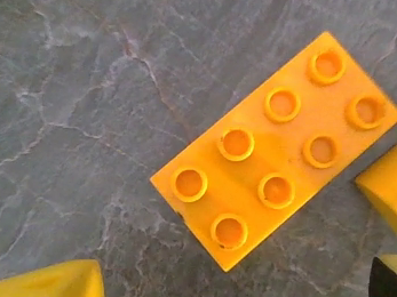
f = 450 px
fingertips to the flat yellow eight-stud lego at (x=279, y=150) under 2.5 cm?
no

